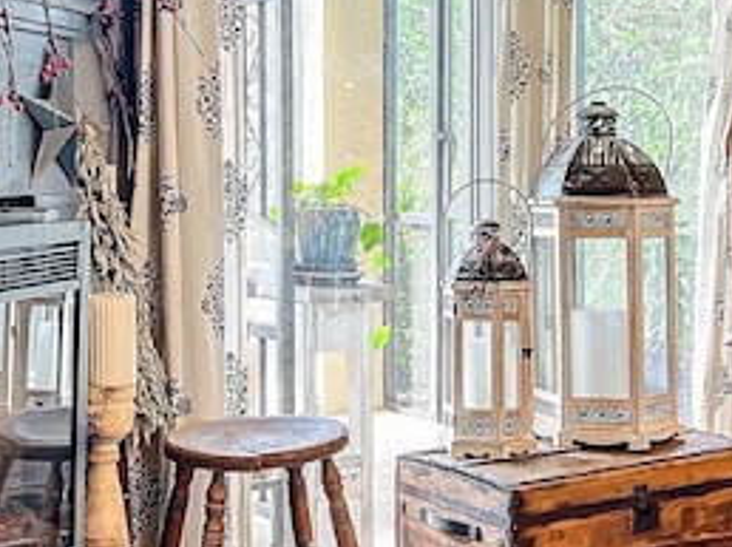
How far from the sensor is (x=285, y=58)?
10.6 ft

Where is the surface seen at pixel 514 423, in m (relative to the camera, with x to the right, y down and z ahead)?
(0.32, 0.32, 2.98)

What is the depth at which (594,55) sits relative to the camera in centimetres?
370

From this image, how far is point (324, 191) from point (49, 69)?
994 millimetres

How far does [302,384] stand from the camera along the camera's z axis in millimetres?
3274

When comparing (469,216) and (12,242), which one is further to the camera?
(469,216)

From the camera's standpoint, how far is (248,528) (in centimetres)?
299

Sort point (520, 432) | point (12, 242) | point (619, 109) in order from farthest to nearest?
1. point (619, 109)
2. point (520, 432)
3. point (12, 242)

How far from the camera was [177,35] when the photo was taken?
108 inches

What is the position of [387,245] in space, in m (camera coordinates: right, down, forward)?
(0.05, -0.07, 3.43)

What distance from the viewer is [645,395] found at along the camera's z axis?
3.06 metres

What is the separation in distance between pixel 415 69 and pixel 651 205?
772 millimetres

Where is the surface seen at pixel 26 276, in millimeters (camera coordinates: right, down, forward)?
(-501, 2, 2071)

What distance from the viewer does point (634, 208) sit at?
9.72ft

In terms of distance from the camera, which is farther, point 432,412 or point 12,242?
point 432,412

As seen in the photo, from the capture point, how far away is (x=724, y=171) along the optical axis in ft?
12.2

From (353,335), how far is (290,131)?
512 mm

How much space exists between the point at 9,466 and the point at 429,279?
154 cm

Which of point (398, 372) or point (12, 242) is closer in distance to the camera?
point (12, 242)

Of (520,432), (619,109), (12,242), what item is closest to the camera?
(12,242)

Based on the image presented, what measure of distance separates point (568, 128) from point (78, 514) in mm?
1651

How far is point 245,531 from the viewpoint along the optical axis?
2992mm

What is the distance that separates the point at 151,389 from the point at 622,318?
1.02 meters
